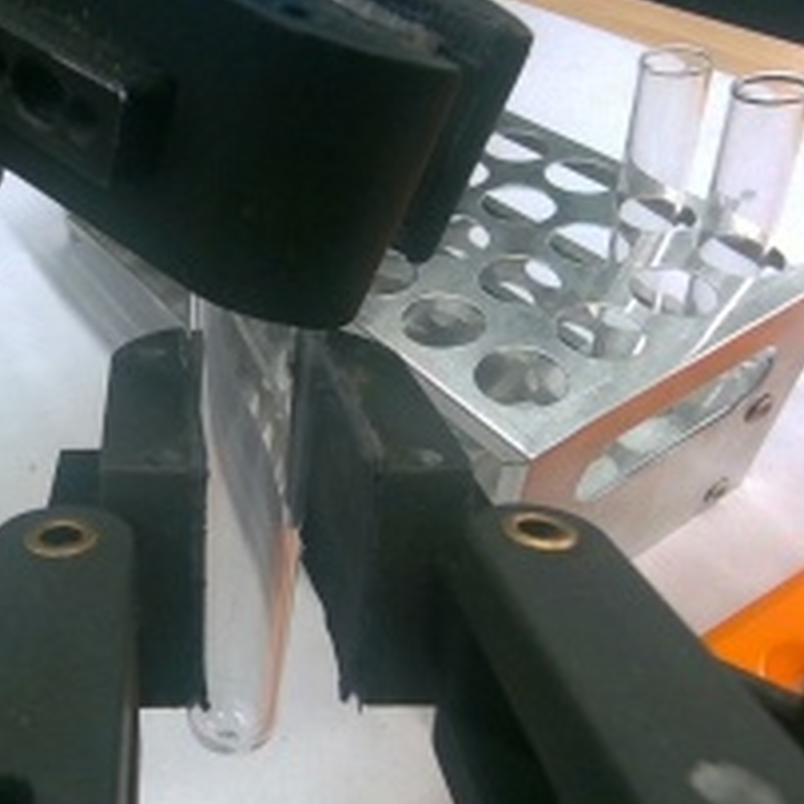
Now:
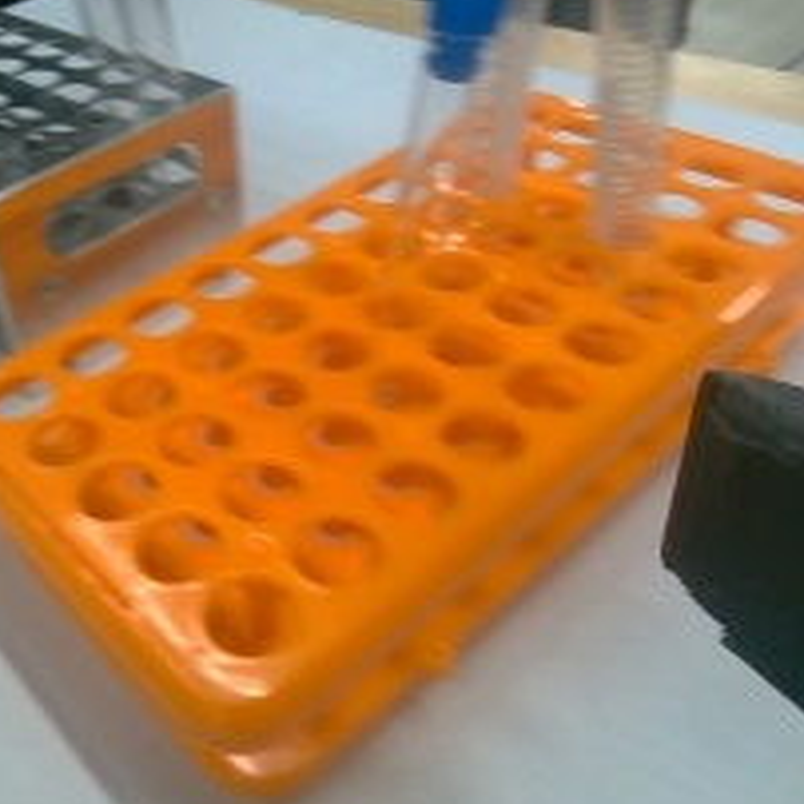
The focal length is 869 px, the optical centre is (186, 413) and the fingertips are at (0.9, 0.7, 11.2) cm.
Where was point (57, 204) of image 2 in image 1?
[604, 442]
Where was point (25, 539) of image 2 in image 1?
out of view
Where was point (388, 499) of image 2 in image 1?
out of view
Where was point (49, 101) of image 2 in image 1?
[556, 248]
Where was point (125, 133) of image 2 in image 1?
[713, 338]
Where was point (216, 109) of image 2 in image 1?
out of view
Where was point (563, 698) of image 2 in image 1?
out of view
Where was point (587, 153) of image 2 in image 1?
out of view
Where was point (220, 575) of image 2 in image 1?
out of view
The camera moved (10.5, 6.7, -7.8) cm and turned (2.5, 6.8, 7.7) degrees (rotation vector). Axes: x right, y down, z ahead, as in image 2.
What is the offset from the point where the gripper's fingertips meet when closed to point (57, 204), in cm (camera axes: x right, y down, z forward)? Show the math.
In image 1: (604, 442)
Lens distortion: small
With the camera's turn undone = (604, 442) rotated by (-2.5, -6.8, -7.7) degrees = (487, 431)
Disparity in x = 487 - 57 = 430 px
Pixels from centre = 487 - 186 = 301 px
Depth = (focal length · move right - pixels from centre · move ahead) / disparity = (869 · 10.5 - 301 · (-7.8)) / 430 = (9124.5 - (-2347.8)) / 430 = 11472.3 / 430 = 26.7 cm
Right of the camera = (x - centre x) · depth / focal length = (57 - 186) · 26.7 / 869 = -4.0 cm
Down from the camera = (y - centre y) · depth / focal length = (204 - 413) · 26.7 / 869 = -6.4 cm
From the fingertips = (right, down, depth) - fingertips = (-4.0, -6.4, 26.7) - (0.9, 0.7, 11.2) = (-4.9, -7.1, 15.5) cm
Between the fingers? no
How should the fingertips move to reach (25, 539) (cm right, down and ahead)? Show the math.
In image 1: out of view, so can't triangulate
Depth ≈ 19.0 cm
Right of the camera = (x - centre x) · depth / focal length = (25 - 186) · 19.0 / 869 = -3.5 cm
Down from the camera = (y - centre y) · depth / focal length = (539 - 413) · 19.0 / 869 = 2.8 cm
From the fingertips = (right, down, depth) - fingertips = (-3.5, 2.8, 19.0) - (0.9, 0.7, 11.2) = (-4.4, 2.1, 7.8) cm
Between the fingers? no
